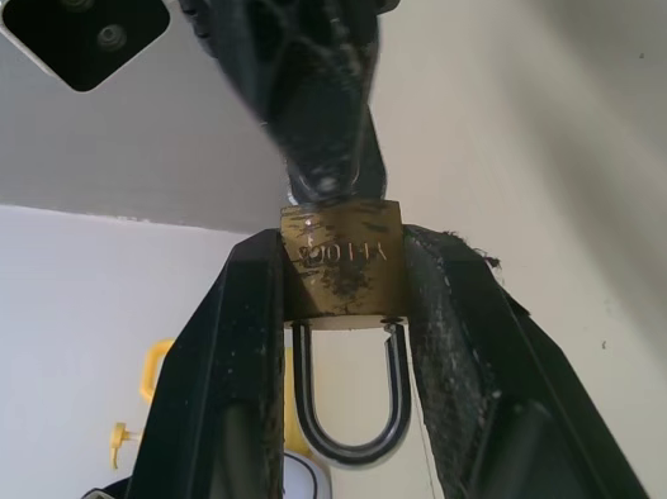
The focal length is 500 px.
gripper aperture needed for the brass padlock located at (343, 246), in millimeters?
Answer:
20 millimeters.
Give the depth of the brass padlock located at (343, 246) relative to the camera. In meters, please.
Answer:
0.091 meters.
